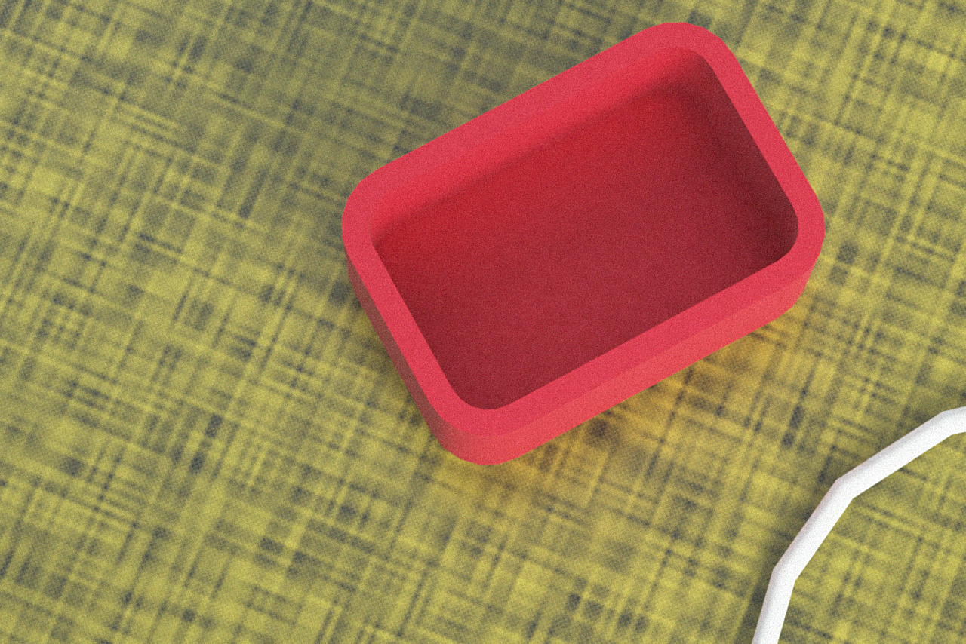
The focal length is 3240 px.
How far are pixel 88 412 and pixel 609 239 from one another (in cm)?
12.7

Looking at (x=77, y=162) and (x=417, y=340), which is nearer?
(x=417, y=340)

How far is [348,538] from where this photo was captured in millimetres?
741

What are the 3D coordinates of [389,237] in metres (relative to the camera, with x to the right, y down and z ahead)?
(-0.022, -0.020, 0.754)

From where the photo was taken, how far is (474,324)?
2.458 feet

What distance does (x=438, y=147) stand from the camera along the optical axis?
72.4 cm

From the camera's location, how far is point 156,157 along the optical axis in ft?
2.50

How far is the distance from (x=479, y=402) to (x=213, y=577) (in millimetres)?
73

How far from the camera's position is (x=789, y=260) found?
719 mm

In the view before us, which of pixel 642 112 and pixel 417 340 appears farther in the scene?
pixel 642 112

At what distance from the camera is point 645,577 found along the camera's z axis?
0.74 metres

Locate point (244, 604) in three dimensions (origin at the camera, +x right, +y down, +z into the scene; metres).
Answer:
(-0.054, 0.064, 0.738)

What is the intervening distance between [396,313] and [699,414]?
0.08 metres

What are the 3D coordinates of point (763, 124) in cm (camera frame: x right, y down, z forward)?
(6.3, -4.4, 72.5)

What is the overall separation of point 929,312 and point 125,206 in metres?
0.19

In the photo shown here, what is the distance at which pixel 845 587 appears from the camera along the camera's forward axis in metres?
0.74

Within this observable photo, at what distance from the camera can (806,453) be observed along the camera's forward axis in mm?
746

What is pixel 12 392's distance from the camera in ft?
2.46

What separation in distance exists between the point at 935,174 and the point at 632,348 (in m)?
0.10

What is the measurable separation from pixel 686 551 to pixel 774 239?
0.249 ft
